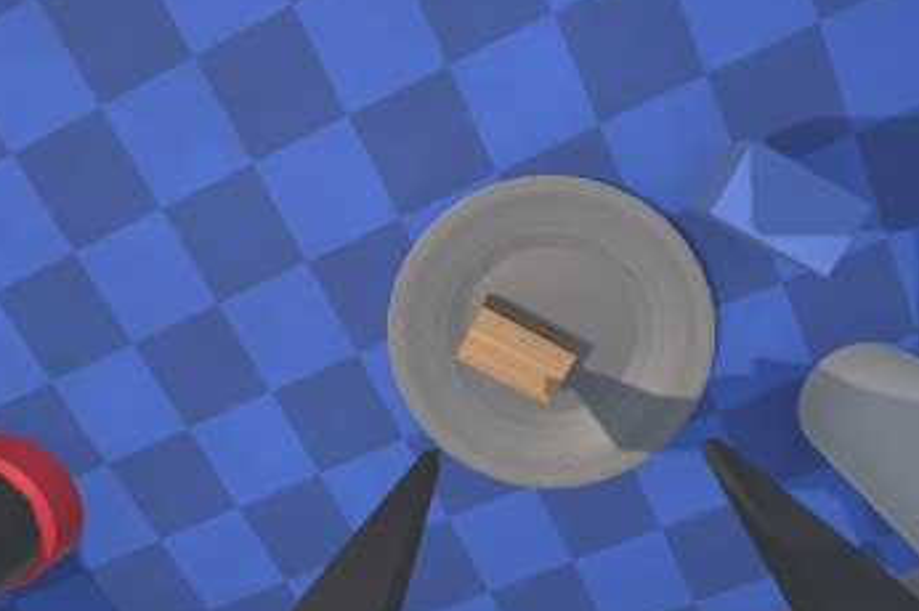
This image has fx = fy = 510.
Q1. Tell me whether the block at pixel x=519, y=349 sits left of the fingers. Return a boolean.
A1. true

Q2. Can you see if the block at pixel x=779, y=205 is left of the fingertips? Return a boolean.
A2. false

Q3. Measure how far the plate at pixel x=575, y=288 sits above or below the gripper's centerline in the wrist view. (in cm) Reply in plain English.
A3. Around 2.3 cm up, I think.

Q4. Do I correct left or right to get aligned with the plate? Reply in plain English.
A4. Going by the photo, right.

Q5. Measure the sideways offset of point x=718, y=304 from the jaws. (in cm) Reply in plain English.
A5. 8.6 cm right to line up with point x=718, y=304.

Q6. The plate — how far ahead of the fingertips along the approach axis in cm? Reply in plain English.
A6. Roughly 11.4 cm.

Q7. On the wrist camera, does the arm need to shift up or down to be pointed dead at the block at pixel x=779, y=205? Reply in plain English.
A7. The gripper should go up.

